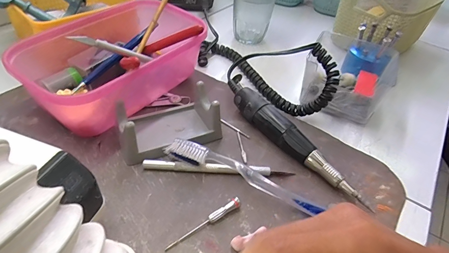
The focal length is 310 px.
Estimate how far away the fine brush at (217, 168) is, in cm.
28.4
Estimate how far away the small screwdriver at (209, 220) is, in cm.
24.3
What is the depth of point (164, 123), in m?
0.283
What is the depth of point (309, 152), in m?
0.301
